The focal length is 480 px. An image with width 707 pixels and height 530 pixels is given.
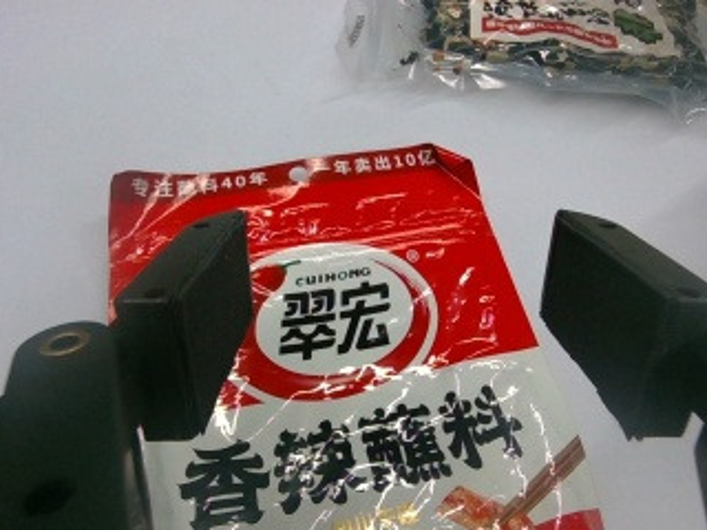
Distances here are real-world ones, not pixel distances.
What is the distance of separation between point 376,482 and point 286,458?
30mm

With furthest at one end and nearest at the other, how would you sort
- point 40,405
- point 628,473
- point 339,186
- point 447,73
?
point 447,73
point 339,186
point 628,473
point 40,405

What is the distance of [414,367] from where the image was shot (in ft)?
0.577

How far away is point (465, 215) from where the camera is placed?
21.0cm

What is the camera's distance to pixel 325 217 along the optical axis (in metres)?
0.204

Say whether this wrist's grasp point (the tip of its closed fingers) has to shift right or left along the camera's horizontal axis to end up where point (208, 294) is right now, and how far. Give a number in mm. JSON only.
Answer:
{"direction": "left", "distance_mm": 34}

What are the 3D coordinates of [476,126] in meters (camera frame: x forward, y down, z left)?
(0.250, -0.073, -0.065)

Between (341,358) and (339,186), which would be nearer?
(341,358)

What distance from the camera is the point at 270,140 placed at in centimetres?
23.9

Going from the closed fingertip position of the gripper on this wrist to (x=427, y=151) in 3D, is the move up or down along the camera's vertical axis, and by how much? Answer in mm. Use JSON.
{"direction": "up", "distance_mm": 47}

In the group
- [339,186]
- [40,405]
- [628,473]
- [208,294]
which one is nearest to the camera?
[40,405]

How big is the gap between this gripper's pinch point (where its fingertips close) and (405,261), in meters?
0.091

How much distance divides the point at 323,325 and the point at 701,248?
0.585 ft

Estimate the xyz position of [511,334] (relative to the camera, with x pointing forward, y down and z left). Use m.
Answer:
(0.186, 0.027, -0.062)

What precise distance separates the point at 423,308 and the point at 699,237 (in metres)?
0.142

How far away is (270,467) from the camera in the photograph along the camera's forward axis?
0.153m

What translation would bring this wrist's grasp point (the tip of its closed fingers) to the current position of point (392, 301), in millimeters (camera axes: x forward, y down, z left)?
(82, 19, -7)

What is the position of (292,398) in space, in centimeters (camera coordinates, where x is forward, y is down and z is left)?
(16.7, 4.6, 2.1)

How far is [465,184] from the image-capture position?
0.705ft

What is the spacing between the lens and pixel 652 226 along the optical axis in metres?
0.221

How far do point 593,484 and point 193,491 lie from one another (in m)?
0.129

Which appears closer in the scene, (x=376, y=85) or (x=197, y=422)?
(x=197, y=422)

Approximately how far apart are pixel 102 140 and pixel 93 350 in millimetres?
196

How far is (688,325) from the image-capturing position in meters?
0.073

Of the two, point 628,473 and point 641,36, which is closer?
point 628,473

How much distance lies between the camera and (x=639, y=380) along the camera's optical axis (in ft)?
0.261

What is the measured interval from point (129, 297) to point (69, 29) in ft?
0.911
